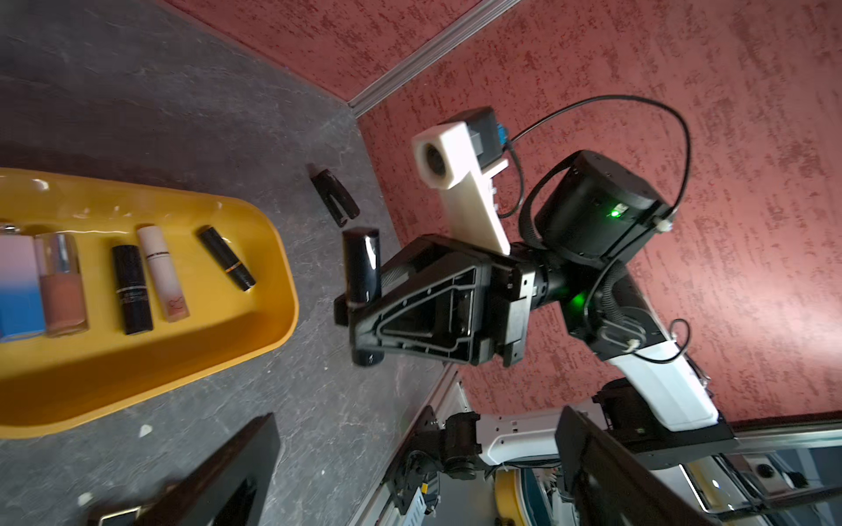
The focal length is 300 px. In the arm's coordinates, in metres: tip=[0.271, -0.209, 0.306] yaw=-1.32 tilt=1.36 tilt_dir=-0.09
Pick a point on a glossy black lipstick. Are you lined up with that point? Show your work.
Glossy black lipstick: pixel (362, 266)
Going straight down, the gripper lands at: (76, 483)
Gap right in the image ≈ -0.002 m
Gap up in the image ≈ 0.076 m
Image right, in the arm's axes = (cos(yaw), sin(yaw)) = (cos(-1.32), sin(-1.32)) = (0.248, -0.969)
Image up, in the arm's axes = (-sin(yaw), cos(yaw)) = (0.969, 0.248)
Move = gap right × image right + gap up × image up = -0.002 × (0.248, -0.969) + 0.076 × (0.969, 0.248) = (0.073, 0.021) m
Goal = tip + move = (0.271, -0.209) + (0.073, 0.021) = (0.344, -0.188) m
Length of the move = √(0.073² + 0.021²) = 0.076 m
Lined up (within 0.02 m)? 0.076 ≥ 0.02, so no
